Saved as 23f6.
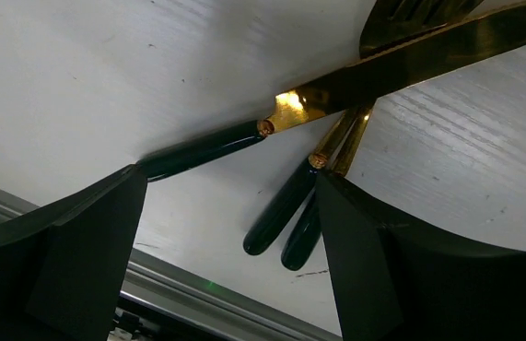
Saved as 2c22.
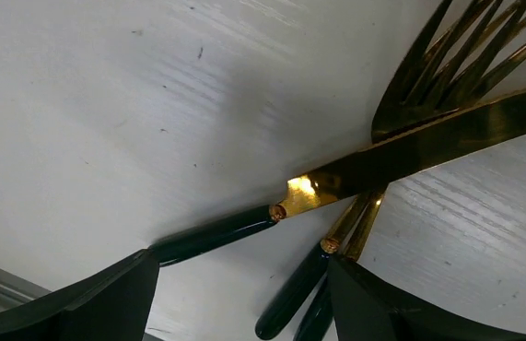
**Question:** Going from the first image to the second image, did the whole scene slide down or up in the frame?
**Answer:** Down

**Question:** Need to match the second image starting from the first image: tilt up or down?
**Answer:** Up

